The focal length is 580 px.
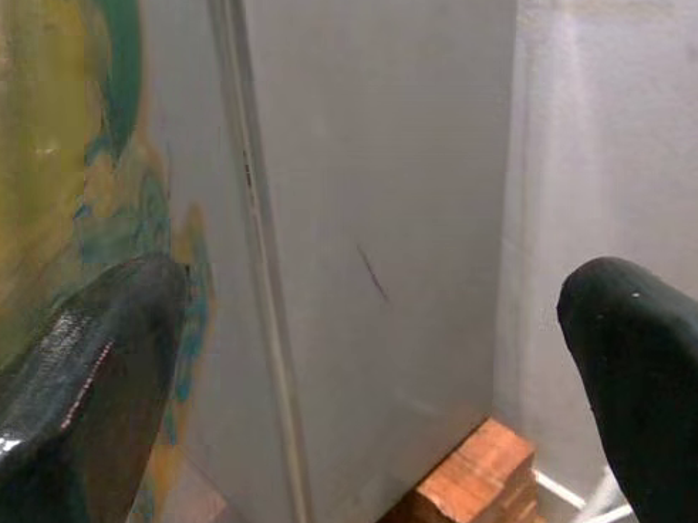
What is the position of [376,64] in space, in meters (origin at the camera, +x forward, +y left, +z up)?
(0.560, -0.026, 0.195)

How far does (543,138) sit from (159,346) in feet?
2.425

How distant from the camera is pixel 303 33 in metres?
0.482

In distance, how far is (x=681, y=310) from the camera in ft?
0.259

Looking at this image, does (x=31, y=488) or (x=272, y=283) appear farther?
(x=272, y=283)

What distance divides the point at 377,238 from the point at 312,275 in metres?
0.101

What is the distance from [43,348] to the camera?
0.215 feet

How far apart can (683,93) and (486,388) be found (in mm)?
548

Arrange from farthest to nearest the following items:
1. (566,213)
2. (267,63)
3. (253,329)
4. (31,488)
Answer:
1. (566,213)
2. (253,329)
3. (267,63)
4. (31,488)

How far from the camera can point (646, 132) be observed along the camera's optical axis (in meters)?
0.666

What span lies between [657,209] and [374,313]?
35.3cm

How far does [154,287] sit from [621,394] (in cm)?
7.1

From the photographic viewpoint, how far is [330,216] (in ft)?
1.900

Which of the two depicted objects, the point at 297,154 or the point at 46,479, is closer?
the point at 46,479

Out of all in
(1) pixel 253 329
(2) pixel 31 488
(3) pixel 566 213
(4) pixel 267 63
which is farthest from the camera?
(3) pixel 566 213

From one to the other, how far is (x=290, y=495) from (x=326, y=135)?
0.446 m

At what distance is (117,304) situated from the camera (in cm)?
7.5

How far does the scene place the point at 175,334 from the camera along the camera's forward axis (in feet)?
0.308

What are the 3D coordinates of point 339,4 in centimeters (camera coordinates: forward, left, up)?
(50.0, 0.9, 22.9)

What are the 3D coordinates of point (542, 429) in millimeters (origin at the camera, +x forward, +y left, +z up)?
(955, -308, -270)

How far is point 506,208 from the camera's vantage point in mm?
830

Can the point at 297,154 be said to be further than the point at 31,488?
Yes

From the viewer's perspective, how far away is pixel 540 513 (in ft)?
3.342
